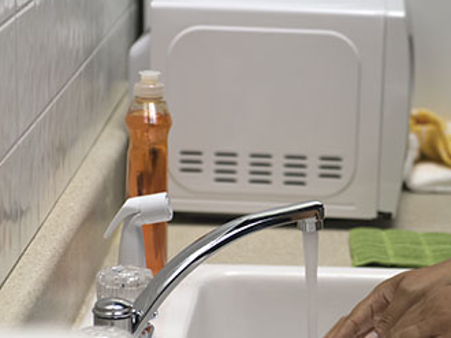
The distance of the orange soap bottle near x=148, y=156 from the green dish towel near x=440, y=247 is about 1.4 ft.
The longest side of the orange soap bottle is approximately 0.7 ft.
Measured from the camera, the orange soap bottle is 7.0 ft away.
